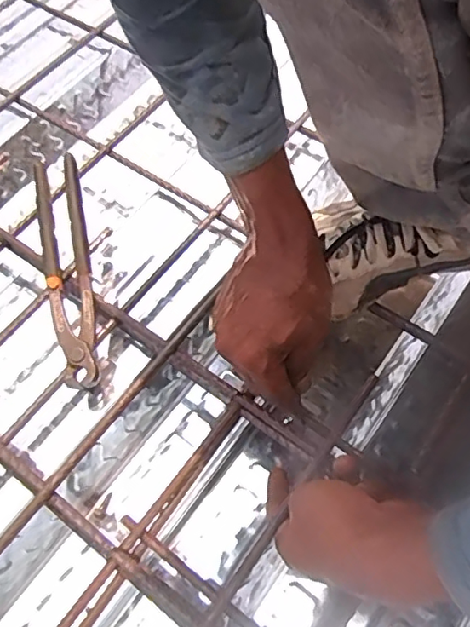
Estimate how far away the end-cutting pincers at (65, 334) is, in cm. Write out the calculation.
Opposite edges: (65, 156), (91, 388)
Actual size ≈ 21.2 cm
Apparent size = √((91 - 65)² + (388 - 156)²) = 233 px
Focal length ≈ 550 px
Distance = focal length · actual size / apparent size = 550 · 21.2 / 233 = 50.0 cm
